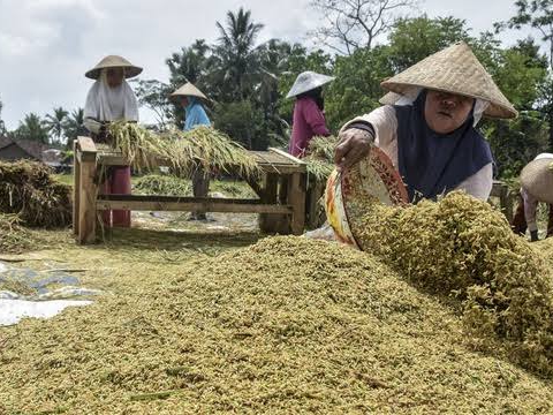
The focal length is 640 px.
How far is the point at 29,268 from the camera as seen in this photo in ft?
12.2

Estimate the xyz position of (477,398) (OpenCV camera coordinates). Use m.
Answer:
(0.48, 0.45, 1.52)

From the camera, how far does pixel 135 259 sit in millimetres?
4216

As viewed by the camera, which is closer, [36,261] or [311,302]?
[311,302]

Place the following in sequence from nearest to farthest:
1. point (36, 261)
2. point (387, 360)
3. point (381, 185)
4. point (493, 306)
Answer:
point (387, 360) → point (493, 306) → point (381, 185) → point (36, 261)

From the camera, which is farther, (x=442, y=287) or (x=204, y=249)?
(x=204, y=249)

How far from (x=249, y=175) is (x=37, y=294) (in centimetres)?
257

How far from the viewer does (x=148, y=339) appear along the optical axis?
1.70 meters

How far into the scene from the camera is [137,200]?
5.11m

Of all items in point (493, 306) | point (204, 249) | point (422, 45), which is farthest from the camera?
point (422, 45)

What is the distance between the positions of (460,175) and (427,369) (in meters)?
1.57

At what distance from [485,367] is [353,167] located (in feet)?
3.87

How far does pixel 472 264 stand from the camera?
6.52 feet

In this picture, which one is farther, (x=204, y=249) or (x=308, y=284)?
(x=204, y=249)

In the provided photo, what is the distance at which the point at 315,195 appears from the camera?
5.98 m

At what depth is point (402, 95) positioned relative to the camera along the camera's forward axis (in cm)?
308

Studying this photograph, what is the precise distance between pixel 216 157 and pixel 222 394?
12.5 feet

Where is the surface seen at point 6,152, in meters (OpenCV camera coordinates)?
(-18.77, -3.80, 45.06)

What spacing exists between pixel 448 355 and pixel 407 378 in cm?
20

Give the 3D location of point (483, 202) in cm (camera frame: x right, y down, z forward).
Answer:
(69, -2, 214)

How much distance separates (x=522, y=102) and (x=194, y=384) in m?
15.7

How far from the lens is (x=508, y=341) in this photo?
1801 mm

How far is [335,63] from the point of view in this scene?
1559cm
